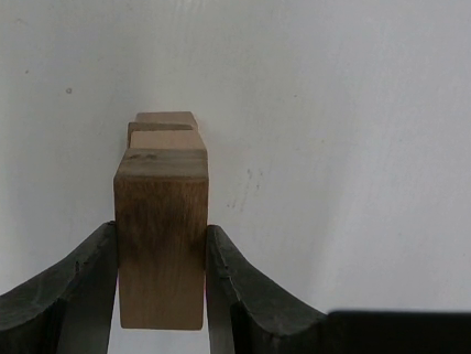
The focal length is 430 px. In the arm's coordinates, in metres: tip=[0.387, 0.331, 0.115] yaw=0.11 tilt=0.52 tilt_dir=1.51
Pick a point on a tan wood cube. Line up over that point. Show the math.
Tan wood cube: pixel (162, 242)
Spot straight below the gripper: (161, 233)
Error right in the image ≈ -0.001 m
Error up in the image ≈ 0.001 m
Image right, in the arm's axes = (cos(yaw), sin(yaw)) = (cos(0.11), sin(0.11)) = (0.994, 0.110)
Image up, in the arm's axes = (-sin(yaw), cos(yaw)) = (-0.110, 0.994)
Move = error right × image right + error up × image up = -0.001 × (0.994, 0.110) + 0.001 × (-0.110, 0.994) = (-0.001, 0.001) m
New position = tip + move = (0.387, 0.331) + (-0.001, 0.001) = (0.386, 0.332) m
Distance to move = √((-0.001)² + 0.001²) = 0.001 m
Lined up to begin with (within 0.02 m)? 0.001 < 0.02, so yes
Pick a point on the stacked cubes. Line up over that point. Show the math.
Stacked cubes: pixel (166, 129)
Spot straight below the gripper: (161, 233)
Error right in the image ≈ 0.006 m
Error up in the image ≈ 0.023 m
Image right, in the arm's axes = (cos(yaw), sin(yaw)) = (cos(0.11), sin(0.11)) = (0.994, 0.110)
Image up, in the arm's axes = (-sin(yaw), cos(yaw)) = (-0.110, 0.994)
Move = error right × image right + error up × image up = 0.006 × (0.994, 0.110) + 0.023 × (-0.110, 0.994) = (0.003, 0.024) m
New position = tip + move = (0.387, 0.331) + (0.003, 0.024) = (0.390, 0.355) m
Distance to move = √(0.003² + 0.024²) = 0.024 m
Lined up to begin with (within 0.02 m)? 0.024 ≥ 0.02, so no
